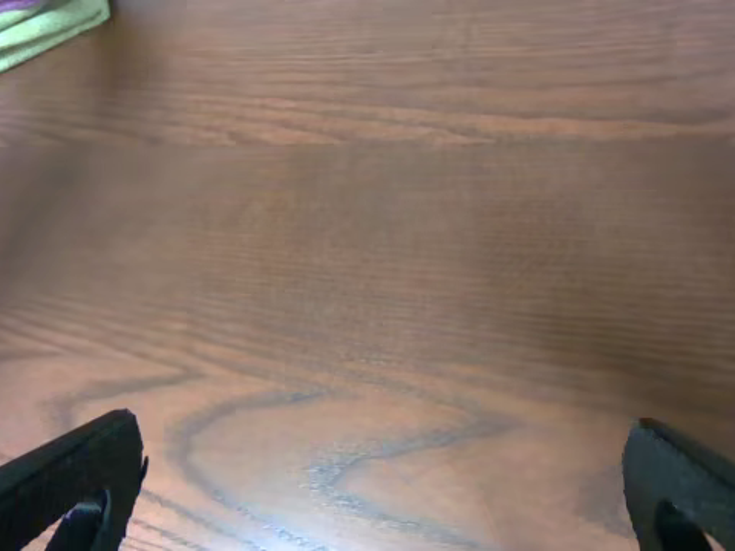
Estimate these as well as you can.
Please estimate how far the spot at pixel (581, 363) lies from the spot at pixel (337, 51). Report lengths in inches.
12.1 inches.
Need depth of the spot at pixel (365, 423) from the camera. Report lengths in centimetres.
27.7 centimetres.
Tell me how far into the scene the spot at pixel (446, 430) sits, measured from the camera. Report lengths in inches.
10.4 inches.
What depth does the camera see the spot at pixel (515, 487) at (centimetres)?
24.3 centimetres.
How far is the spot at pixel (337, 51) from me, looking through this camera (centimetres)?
40.7 centimetres.
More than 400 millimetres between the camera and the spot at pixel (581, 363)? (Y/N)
N.
